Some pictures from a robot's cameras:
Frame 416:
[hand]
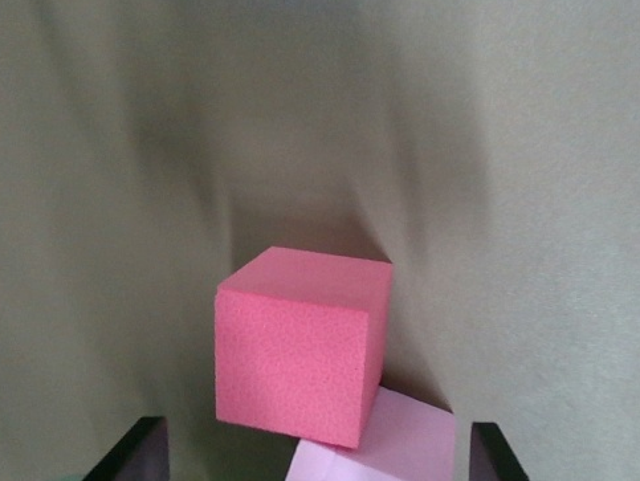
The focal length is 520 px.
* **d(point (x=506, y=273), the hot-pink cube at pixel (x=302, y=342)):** 9.9 cm
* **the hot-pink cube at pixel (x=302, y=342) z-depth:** 19.5 cm
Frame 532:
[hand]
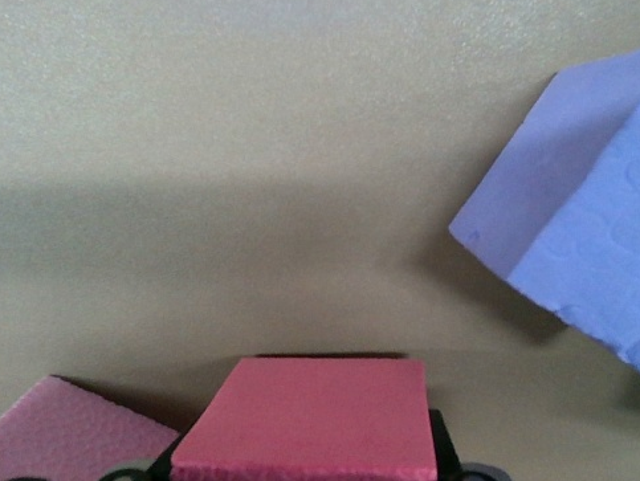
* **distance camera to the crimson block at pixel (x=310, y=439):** 12.1 cm
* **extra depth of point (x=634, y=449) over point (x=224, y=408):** 4.5 cm
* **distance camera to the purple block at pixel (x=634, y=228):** 10.4 cm
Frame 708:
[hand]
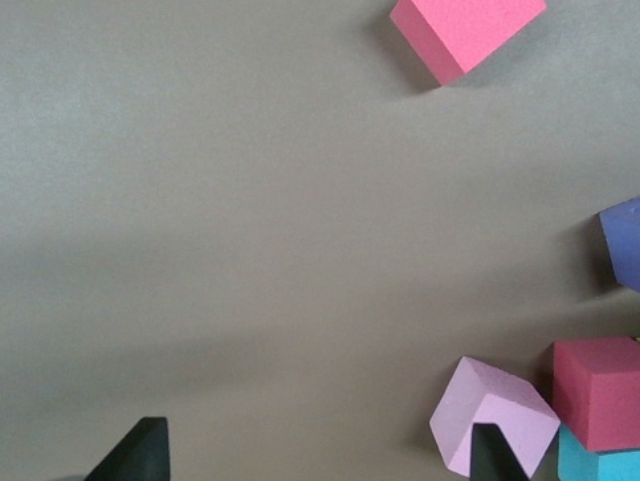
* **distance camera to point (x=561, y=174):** 36.7 cm
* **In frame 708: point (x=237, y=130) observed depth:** 36.1 cm
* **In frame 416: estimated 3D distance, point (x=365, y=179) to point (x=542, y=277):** 9.1 cm
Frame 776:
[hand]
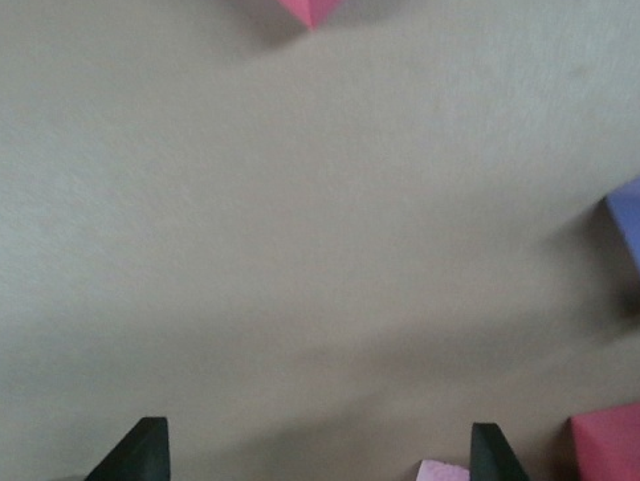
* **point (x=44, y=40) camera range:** 23.2 cm
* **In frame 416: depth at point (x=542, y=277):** 22.3 cm
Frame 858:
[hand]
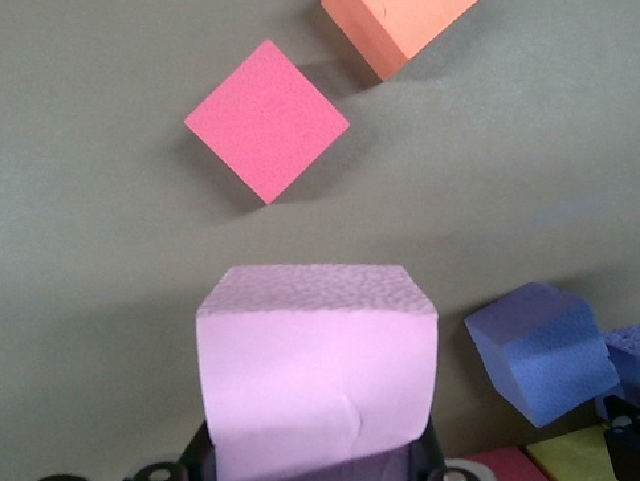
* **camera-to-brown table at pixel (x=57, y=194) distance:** 31.6 cm
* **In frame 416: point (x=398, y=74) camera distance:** 21.9 cm
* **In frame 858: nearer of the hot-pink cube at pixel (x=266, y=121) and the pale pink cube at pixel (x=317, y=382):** The pale pink cube
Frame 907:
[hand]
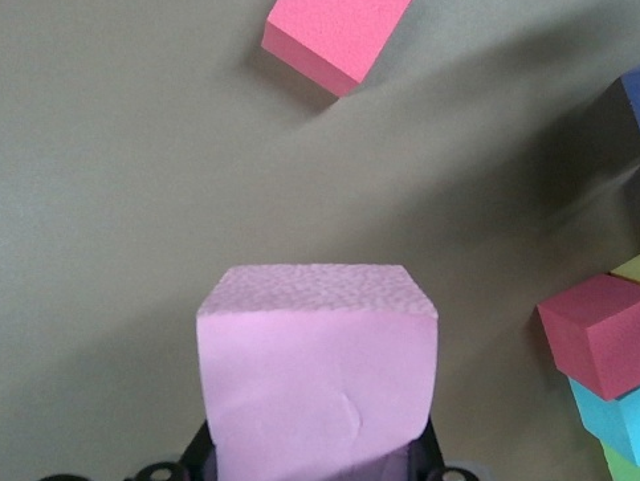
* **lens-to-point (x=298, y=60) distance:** 30.7 cm
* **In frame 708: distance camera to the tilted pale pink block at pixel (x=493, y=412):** 33.5 cm
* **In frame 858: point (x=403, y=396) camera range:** 12.8 cm
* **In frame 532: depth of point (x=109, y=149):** 16.3 cm
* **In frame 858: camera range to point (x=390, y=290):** 14.8 cm
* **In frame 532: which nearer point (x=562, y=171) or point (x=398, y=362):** Point (x=562, y=171)
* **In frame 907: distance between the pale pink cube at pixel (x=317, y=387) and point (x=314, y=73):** 23.6 cm
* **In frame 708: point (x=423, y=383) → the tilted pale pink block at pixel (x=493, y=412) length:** 7.0 cm
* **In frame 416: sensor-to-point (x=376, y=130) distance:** 22.7 cm
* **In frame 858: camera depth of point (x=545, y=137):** 33.9 cm
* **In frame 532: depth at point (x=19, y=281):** 17.3 cm
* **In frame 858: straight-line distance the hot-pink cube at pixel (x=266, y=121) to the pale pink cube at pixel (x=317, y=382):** 16.9 cm
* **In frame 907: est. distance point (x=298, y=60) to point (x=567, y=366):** 29.1 cm
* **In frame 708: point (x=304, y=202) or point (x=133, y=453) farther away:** Point (x=304, y=202)
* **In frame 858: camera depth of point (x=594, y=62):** 33.7 cm
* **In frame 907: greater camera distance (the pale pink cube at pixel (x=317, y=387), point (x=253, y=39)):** Point (x=253, y=39)
